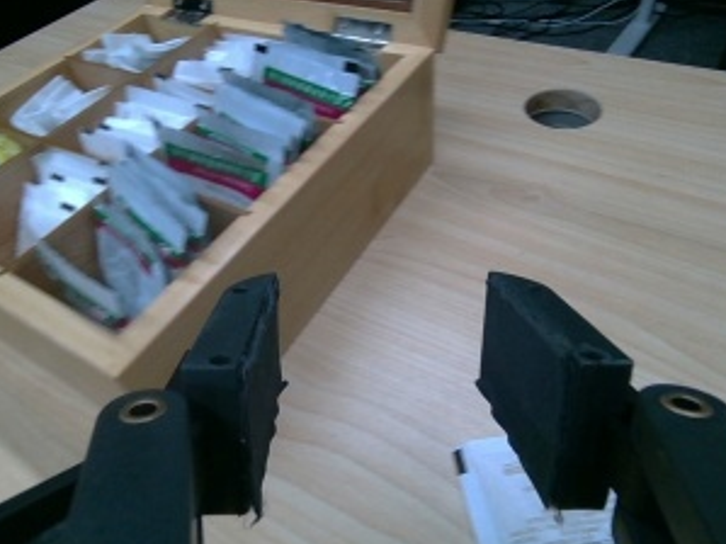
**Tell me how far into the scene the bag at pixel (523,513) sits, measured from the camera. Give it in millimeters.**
193 mm.

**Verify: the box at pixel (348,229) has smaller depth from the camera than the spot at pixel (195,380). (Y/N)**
N.

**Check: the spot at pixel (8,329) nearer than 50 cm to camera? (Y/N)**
Y.

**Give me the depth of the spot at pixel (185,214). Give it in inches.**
7.5 in.

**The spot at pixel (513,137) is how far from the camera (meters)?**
0.348 m.

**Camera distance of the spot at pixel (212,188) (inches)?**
9.1 in.

